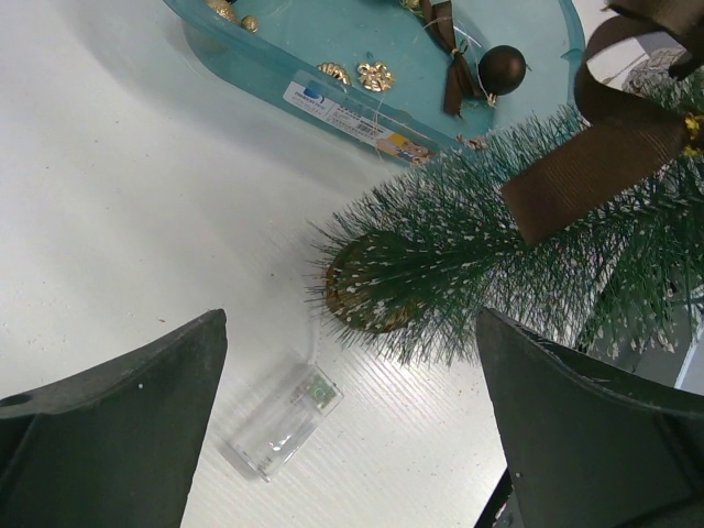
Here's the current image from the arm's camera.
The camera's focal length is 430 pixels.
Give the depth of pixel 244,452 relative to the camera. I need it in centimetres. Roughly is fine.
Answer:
29 centimetres.
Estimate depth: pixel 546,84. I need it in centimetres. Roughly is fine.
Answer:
42 centimetres.
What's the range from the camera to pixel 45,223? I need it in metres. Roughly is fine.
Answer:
0.27 metres.
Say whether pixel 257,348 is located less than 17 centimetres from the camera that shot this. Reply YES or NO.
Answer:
NO.
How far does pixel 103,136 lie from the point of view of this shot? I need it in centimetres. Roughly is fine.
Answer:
30 centimetres.
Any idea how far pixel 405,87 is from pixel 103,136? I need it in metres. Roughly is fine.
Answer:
0.27 metres.
